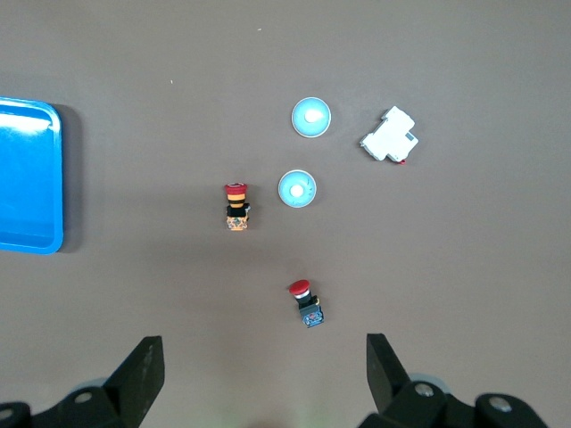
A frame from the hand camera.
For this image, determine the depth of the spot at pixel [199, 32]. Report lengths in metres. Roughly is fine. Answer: 0.56
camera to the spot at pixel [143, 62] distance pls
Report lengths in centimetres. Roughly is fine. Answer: 57
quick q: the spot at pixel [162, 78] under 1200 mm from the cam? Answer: yes
